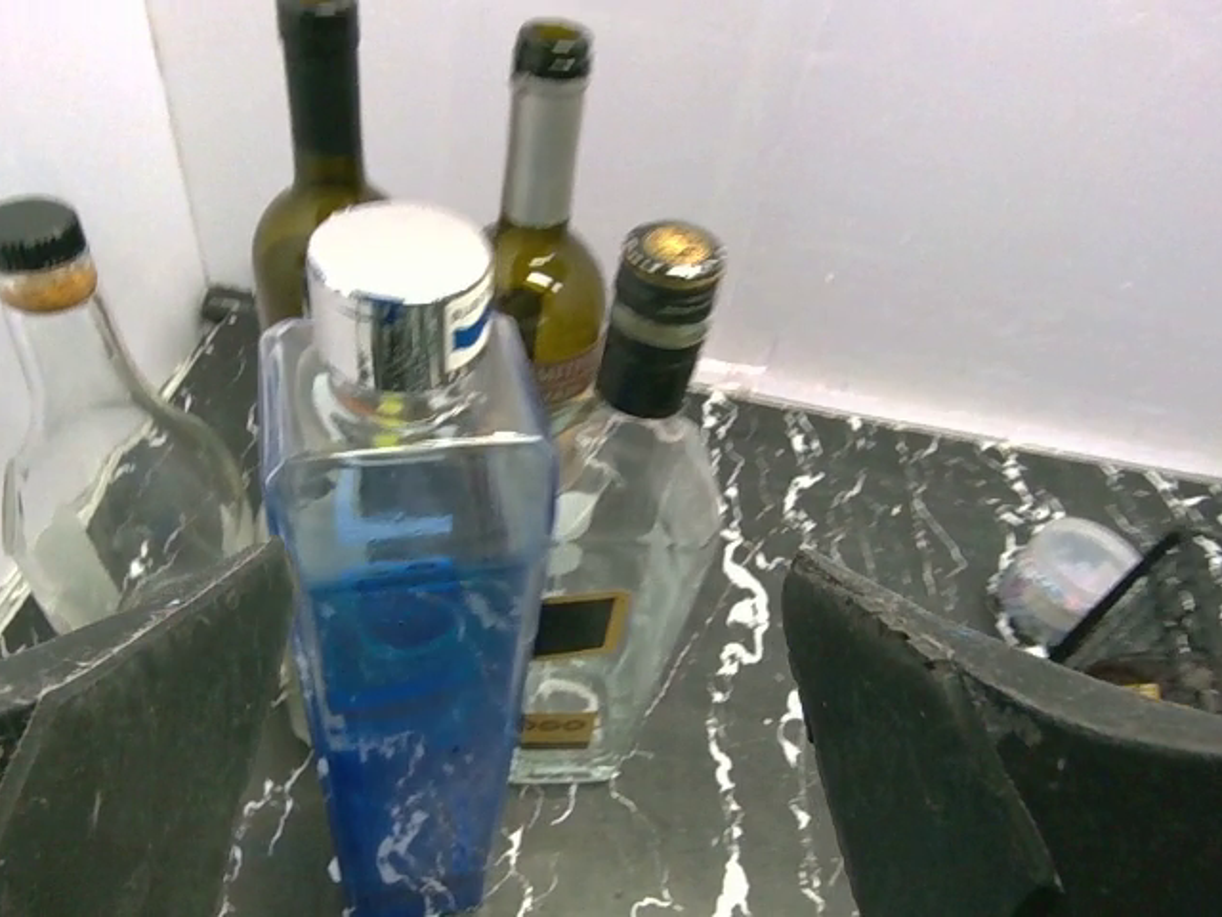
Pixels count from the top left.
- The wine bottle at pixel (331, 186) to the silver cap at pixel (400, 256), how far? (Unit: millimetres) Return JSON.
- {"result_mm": 213}
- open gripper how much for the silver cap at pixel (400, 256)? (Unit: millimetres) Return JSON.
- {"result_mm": 32}
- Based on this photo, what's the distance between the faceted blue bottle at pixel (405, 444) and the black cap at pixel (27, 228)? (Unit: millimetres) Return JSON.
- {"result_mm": 158}
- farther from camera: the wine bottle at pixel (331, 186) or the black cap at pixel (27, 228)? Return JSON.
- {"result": "wine bottle"}
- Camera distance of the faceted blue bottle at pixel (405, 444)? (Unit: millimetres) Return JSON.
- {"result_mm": 164}
